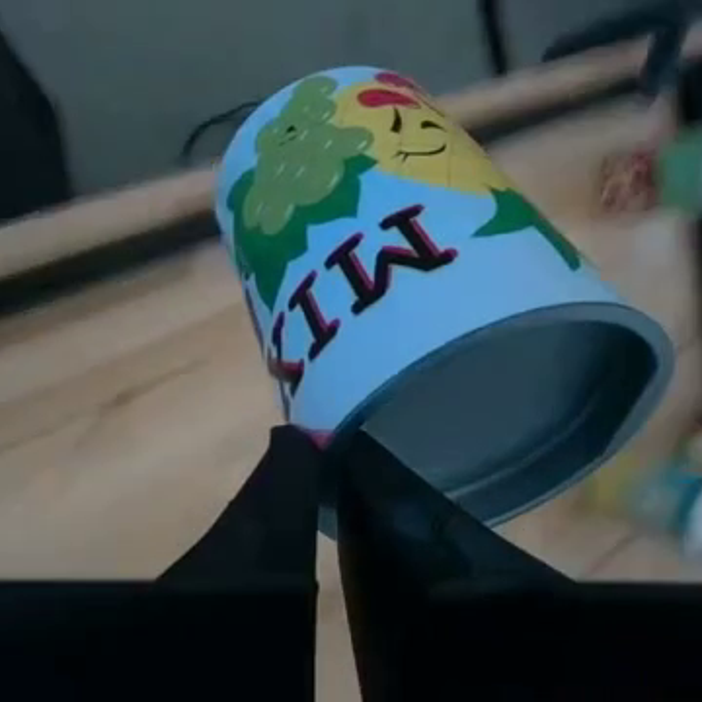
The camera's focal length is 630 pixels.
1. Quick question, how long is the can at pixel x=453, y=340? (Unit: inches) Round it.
4 in
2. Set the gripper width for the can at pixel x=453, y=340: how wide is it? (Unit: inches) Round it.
2 in
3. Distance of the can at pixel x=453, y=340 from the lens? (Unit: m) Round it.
0.09 m
